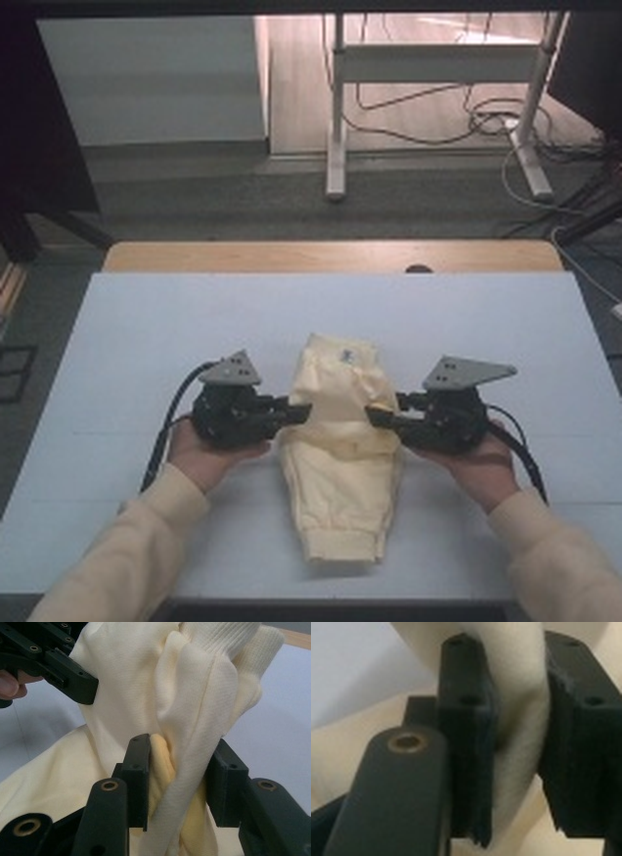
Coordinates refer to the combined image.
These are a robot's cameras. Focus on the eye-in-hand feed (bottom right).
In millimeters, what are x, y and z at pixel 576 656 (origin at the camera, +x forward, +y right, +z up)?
(99, 23, 17)

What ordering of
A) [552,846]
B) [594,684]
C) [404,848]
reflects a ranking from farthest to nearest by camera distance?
[552,846] → [594,684] → [404,848]

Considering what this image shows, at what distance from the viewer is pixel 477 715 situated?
0.265 ft

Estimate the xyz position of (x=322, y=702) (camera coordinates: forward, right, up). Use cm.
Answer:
(19.1, -5.7, 1.5)

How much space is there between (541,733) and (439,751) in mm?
29

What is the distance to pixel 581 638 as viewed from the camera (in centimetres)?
13.7

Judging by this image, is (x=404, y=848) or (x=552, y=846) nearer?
(x=404, y=848)

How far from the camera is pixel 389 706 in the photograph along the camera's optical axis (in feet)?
0.600

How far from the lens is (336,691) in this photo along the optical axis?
0.195 metres

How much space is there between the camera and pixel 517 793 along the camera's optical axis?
0.100 meters

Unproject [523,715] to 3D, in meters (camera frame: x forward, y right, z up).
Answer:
(0.096, 0.012, 0.005)

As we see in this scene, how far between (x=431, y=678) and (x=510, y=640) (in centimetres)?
11.8

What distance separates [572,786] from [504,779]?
17 mm

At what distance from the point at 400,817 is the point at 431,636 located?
0.234ft

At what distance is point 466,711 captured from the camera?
3.19 inches

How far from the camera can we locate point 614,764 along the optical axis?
0.264 feet

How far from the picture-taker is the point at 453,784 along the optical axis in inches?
3.35

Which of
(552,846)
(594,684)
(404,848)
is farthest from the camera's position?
(552,846)

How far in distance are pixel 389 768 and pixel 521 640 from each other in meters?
0.041

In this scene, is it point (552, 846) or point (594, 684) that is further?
point (552, 846)

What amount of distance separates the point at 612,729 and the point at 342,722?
0.119 metres

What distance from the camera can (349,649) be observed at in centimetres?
20.9
